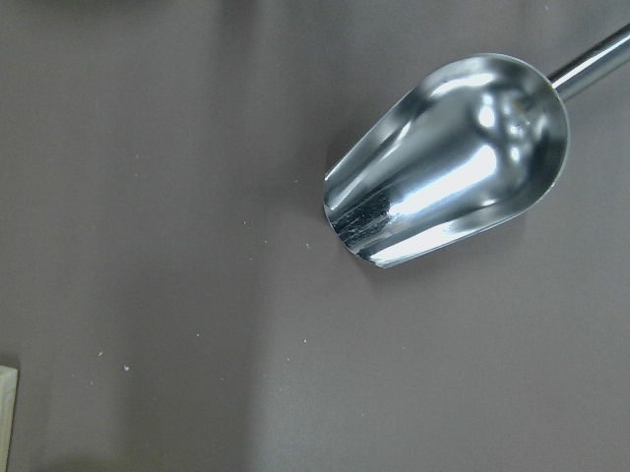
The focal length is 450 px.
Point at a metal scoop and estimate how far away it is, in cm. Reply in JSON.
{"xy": [463, 156], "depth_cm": 27.7}
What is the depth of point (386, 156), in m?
0.28
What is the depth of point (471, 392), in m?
0.30
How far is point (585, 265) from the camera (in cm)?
30.0
